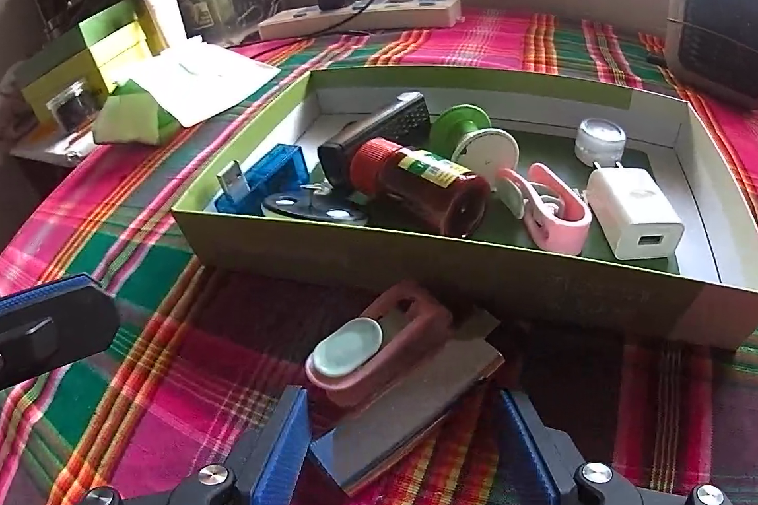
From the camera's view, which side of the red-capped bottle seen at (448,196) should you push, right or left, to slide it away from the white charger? right
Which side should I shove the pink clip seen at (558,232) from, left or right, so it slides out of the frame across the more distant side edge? right
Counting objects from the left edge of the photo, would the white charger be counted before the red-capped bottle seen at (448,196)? no
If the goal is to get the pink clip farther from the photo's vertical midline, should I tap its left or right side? left
